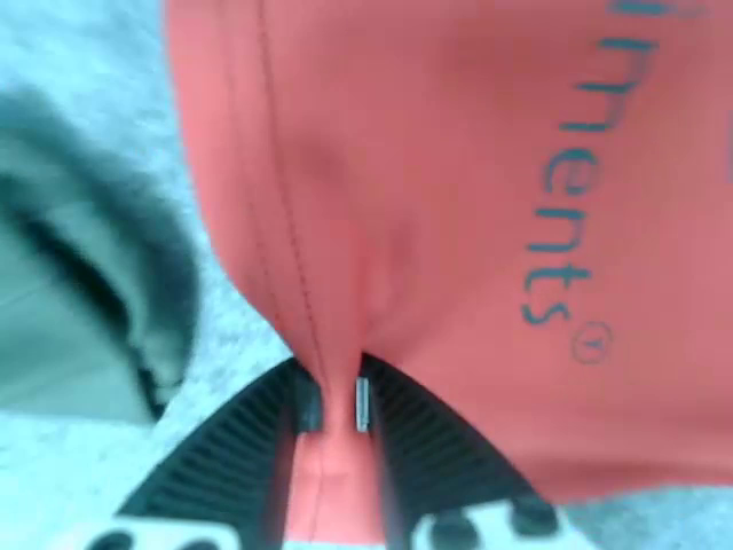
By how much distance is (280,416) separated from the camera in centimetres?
10.5

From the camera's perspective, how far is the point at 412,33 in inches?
3.82

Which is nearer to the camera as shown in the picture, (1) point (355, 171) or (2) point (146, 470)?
(1) point (355, 171)

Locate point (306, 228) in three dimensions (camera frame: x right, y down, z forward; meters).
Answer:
(-0.013, -0.010, 0.112)

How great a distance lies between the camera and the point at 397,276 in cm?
12.2

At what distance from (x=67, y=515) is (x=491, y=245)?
162 millimetres

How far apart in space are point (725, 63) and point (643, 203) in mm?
31

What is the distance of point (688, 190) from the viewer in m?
0.115

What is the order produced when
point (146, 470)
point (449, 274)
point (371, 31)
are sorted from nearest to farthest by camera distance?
point (371, 31)
point (449, 274)
point (146, 470)

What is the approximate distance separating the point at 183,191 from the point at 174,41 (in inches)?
1.23

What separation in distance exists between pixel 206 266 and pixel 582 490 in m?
0.126

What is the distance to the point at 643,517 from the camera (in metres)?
0.185

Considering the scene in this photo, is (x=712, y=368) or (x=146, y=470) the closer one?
(x=712, y=368)

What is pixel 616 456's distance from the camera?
14.7 cm

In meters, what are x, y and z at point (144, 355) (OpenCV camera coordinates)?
(-0.050, 0.018, 0.117)

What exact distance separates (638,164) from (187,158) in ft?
0.315

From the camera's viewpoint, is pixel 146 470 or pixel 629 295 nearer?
pixel 629 295

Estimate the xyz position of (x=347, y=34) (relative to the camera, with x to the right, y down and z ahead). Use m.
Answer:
(-0.003, -0.044, 0.096)

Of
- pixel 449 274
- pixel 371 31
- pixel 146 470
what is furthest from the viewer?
pixel 146 470

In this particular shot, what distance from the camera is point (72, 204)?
10.2 cm

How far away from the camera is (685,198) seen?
4.54 inches

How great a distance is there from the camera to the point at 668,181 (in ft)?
0.372

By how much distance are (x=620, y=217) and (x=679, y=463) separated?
0.264 feet
